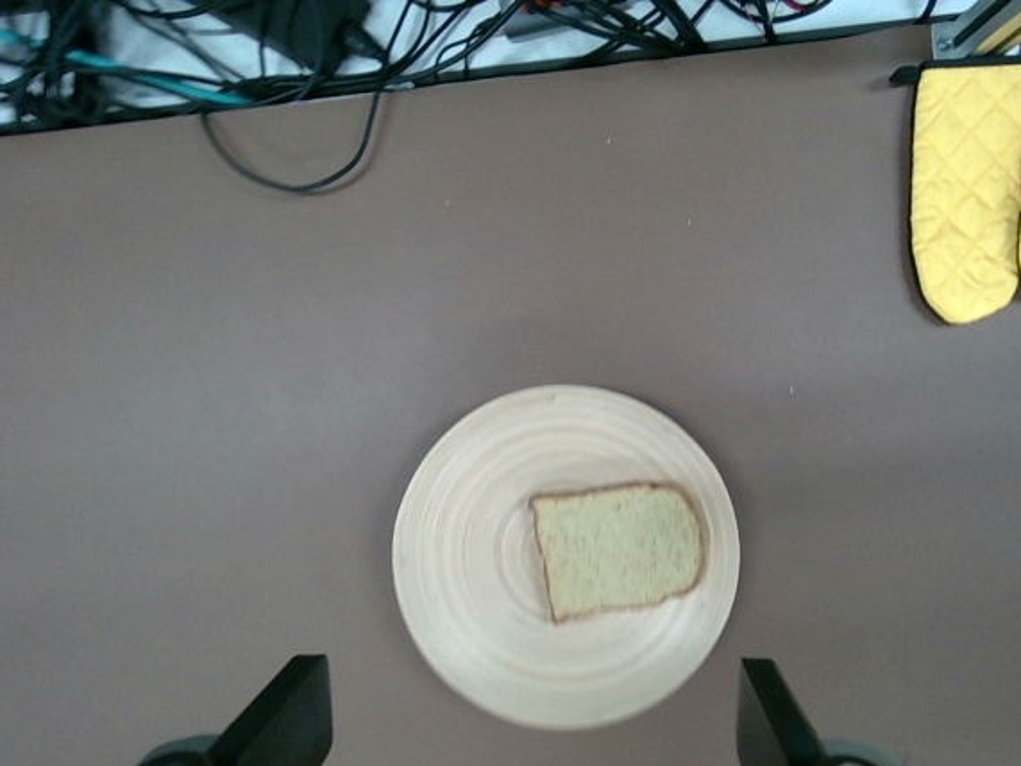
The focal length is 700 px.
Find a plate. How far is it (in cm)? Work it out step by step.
Pixel: (467, 555)
Edge pixels: (394, 556), (737, 556)
Size in the image = 737 - 394 = 343 px
Actual size ≈ 30.2 cm
Depth = focal length · actual size / size in the image = 700 · 30.2 / 343 = 61.6 cm
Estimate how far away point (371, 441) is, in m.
0.634
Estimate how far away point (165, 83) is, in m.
0.598
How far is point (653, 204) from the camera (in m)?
0.628
